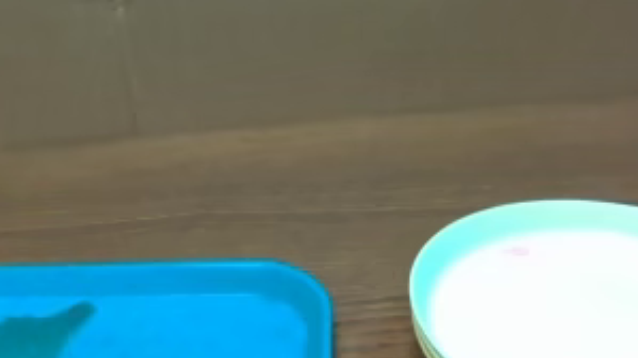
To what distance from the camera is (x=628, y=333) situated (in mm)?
369

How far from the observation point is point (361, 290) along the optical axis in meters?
0.415

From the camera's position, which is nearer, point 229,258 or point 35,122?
point 229,258

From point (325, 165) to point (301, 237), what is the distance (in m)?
0.105

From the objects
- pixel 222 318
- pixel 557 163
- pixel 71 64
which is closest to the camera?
pixel 222 318

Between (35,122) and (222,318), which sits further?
(35,122)

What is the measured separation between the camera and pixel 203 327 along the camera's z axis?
0.388 m

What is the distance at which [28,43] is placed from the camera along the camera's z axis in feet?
1.949

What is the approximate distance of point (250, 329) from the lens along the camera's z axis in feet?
1.262

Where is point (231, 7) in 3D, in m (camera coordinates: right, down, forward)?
(-0.075, -0.147, 0.584)

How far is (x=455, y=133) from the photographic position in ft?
1.924

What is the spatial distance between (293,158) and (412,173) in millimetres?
97

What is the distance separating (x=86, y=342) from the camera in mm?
380

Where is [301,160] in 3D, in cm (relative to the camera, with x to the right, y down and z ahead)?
(-1.6, -1.5, 56.4)

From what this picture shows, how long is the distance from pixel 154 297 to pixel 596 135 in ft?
1.178

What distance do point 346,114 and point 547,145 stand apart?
167 millimetres

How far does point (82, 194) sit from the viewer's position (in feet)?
1.764

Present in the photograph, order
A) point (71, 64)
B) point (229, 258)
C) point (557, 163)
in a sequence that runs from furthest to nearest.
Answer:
1. point (71, 64)
2. point (557, 163)
3. point (229, 258)

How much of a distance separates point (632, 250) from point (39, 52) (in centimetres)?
48.7

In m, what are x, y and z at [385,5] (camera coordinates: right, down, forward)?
(0.053, -0.144, 0.586)

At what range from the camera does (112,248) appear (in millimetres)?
468

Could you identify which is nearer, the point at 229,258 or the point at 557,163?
the point at 229,258

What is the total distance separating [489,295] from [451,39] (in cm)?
27.5
